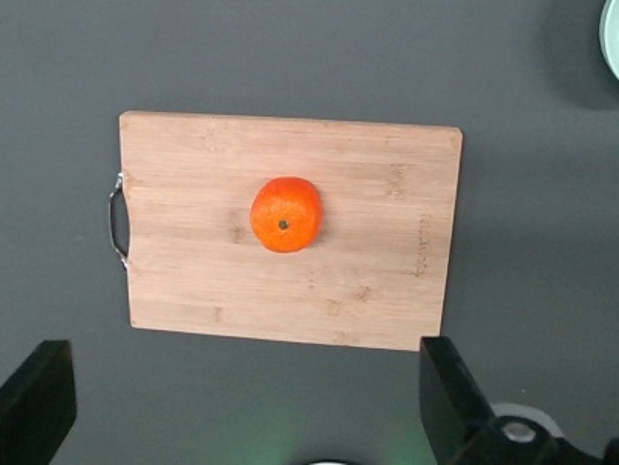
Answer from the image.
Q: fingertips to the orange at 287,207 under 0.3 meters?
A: no
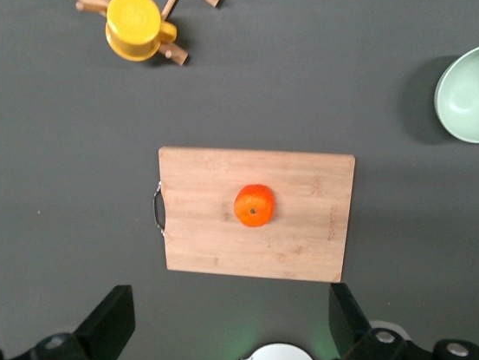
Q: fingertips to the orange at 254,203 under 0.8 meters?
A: yes
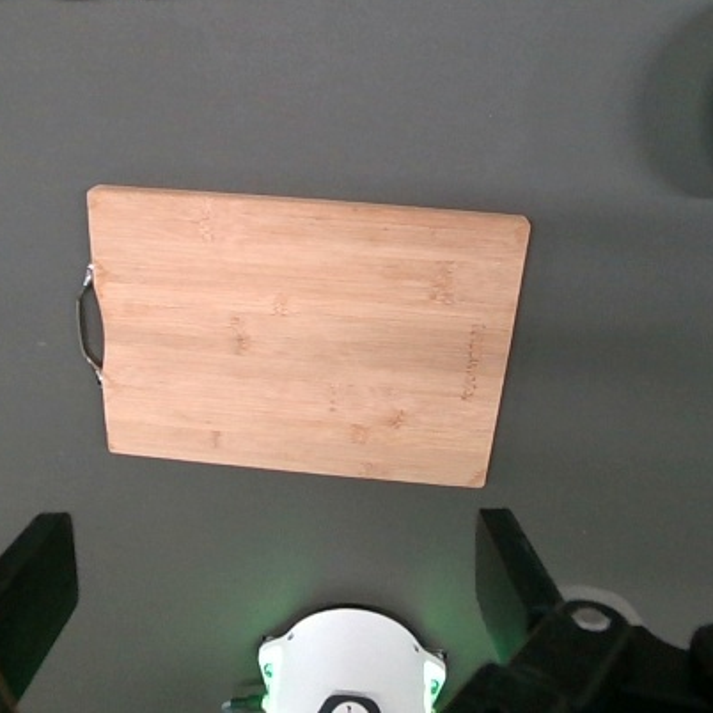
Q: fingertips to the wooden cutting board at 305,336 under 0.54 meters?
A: yes
